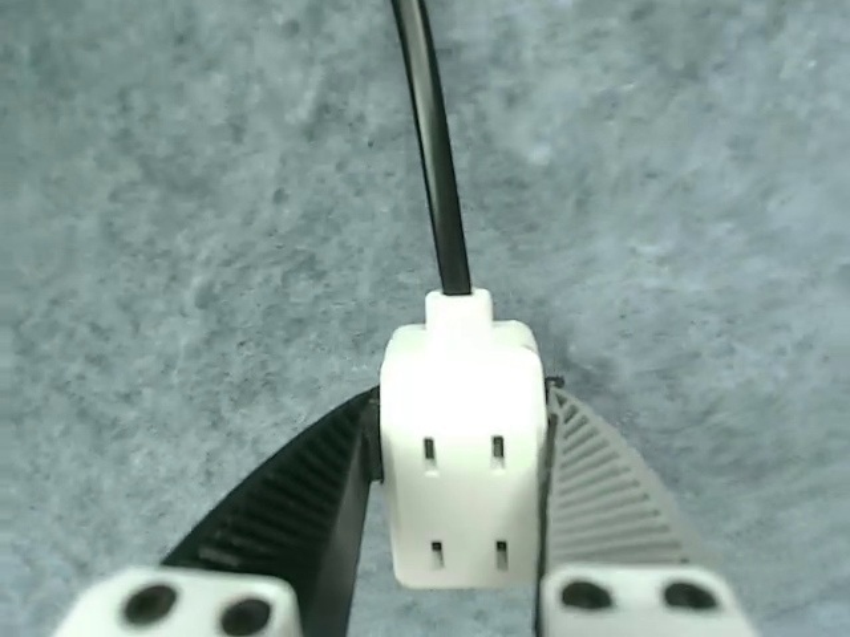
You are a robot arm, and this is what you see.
the outlet socket width (real) (cm):
3
sensor-to-grey tabletop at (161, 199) distance (cm):
12
the outlet socket length (cm):
6
